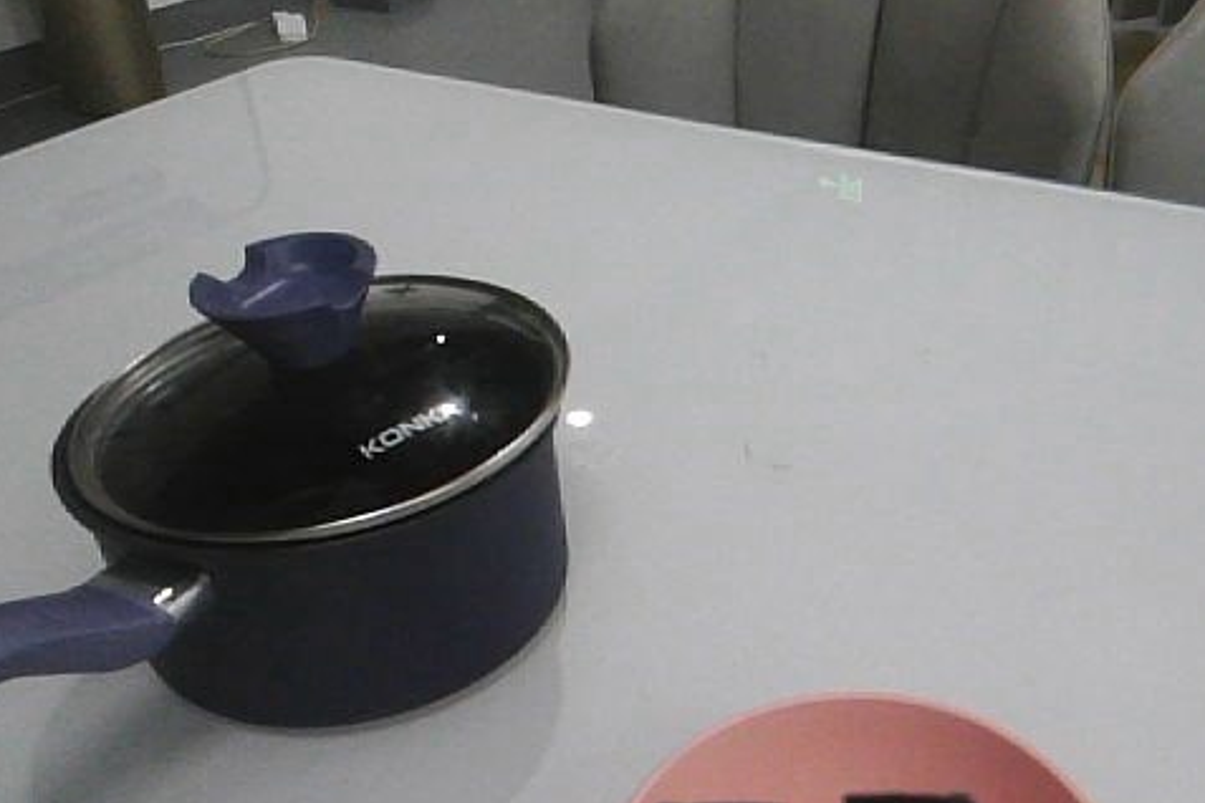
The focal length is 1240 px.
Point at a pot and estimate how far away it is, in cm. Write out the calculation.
Pixel: (314, 486)
Edge pixels: (256, 723), (325, 233)
Apparent size = √((325 − 256)² + (723 − 233)²) = 495 px
Real size ≈ 17.3 cm
Distance = focal length × real size / apparent size = 1240 × 17.3 / 495 = 43.3 cm
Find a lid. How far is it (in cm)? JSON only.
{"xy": [241, 435], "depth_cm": 42.5}
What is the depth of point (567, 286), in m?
0.736
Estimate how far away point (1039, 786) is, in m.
0.356
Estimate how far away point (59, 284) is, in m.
0.740
